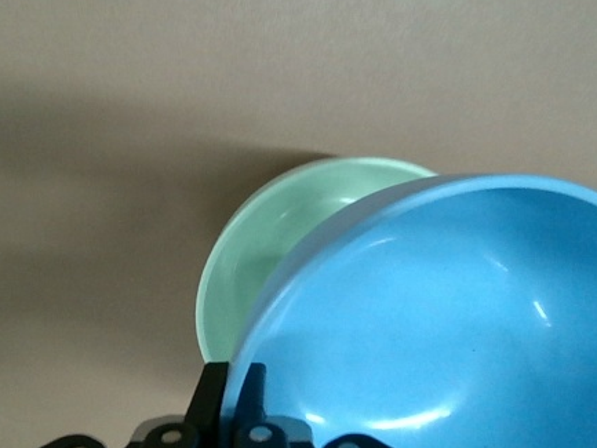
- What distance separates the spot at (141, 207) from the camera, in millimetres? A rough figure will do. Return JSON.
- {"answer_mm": 255}
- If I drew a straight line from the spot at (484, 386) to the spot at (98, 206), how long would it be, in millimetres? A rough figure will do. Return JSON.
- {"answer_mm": 182}
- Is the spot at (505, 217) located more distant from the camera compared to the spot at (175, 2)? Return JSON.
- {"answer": false}
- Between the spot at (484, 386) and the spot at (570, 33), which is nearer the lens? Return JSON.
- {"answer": "spot at (484, 386)"}
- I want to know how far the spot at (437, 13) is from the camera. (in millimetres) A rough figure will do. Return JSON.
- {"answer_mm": 250}
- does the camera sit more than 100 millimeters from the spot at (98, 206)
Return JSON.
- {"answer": true}
